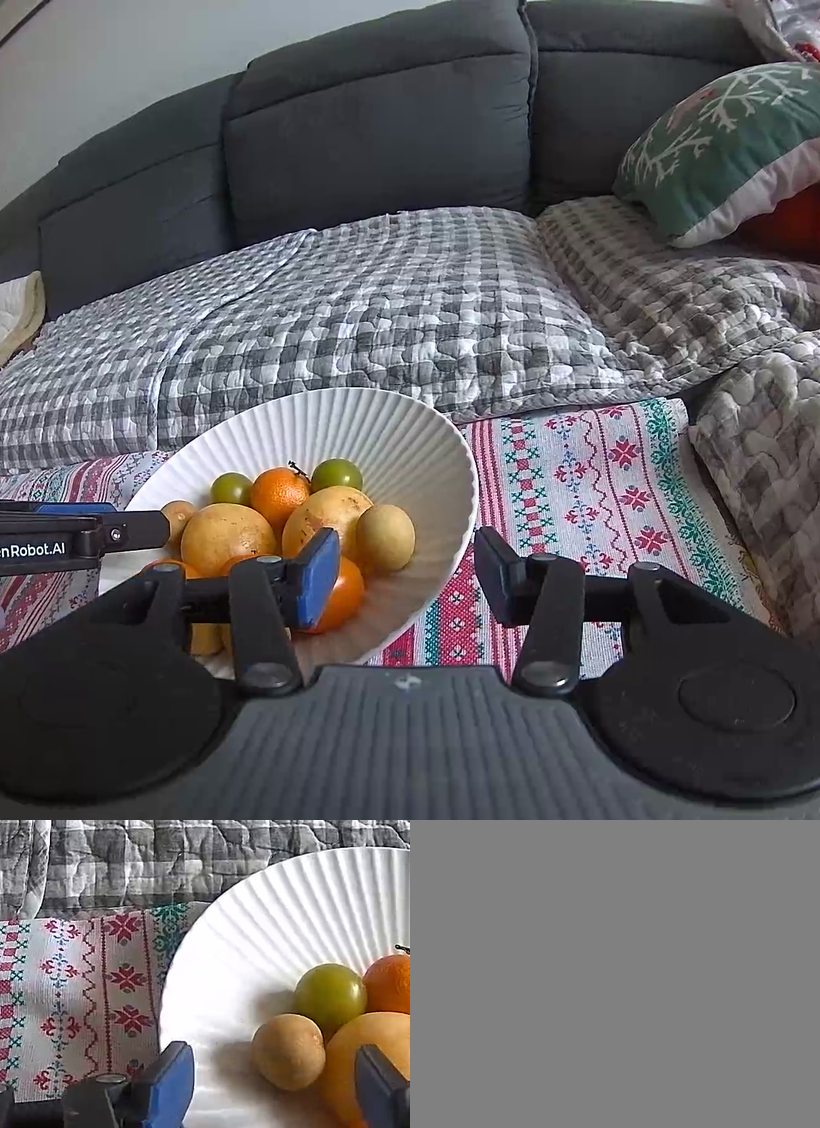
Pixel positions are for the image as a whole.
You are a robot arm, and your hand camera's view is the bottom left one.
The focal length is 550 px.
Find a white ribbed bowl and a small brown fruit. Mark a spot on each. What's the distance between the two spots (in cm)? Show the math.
White ribbed bowl: pixel (386, 898), depth ≈ 26.8 cm
Small brown fruit: pixel (289, 1052), depth ≈ 18.9 cm
Gap in the image plane ≈ 7.7 cm
Depth gap = 26.8 - 18.9 = 7.9 cm
Distance = √(gap in the image plane² + depth gap²) = √(7.7² + 7.9²) = 11.0 cm
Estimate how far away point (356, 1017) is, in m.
0.198
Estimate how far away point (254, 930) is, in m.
0.238
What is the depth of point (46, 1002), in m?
0.220
